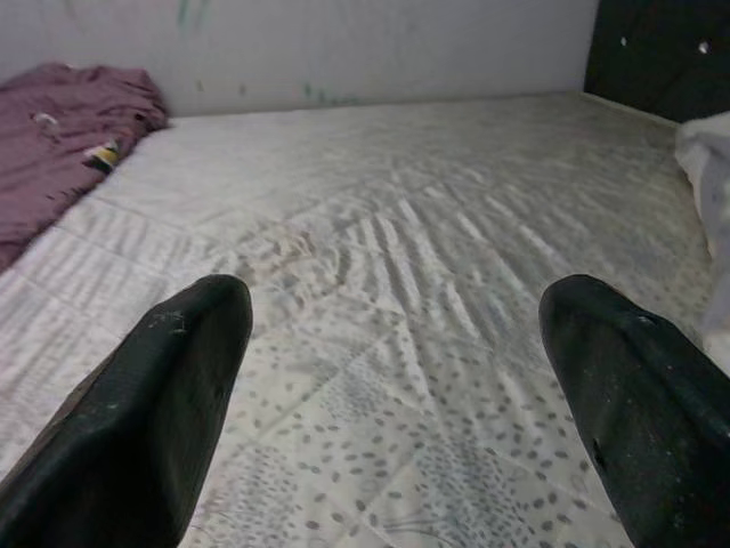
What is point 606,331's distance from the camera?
0.077 m

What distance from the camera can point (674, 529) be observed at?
0.063m

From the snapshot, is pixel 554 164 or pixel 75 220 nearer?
pixel 75 220

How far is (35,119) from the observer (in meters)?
1.062

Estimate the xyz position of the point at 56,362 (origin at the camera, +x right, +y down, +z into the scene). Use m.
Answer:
(-0.293, 0.082, 0.437)

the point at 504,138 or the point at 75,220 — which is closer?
the point at 75,220

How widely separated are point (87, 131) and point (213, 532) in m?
1.034

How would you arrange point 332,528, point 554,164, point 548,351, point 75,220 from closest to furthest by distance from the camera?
1. point 548,351
2. point 332,528
3. point 75,220
4. point 554,164

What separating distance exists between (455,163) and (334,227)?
339mm

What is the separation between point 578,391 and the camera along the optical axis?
0.088 m

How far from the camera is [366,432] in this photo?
35.2 cm

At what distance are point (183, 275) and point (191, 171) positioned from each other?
0.409 m

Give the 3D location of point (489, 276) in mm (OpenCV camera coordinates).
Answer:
(140, 2, 534)

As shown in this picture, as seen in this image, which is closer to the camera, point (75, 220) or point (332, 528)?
point (332, 528)

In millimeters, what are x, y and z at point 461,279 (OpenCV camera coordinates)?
(107, 4, 533)

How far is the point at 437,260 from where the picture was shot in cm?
57.0

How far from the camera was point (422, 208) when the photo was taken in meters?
0.709

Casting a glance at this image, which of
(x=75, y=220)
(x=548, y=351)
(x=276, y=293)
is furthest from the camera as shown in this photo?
(x=75, y=220)

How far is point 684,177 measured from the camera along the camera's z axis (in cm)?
78.6

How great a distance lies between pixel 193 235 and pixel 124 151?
496mm

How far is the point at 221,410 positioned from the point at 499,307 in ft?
1.395

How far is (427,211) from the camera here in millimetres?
696

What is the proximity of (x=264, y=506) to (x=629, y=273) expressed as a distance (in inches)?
18.13
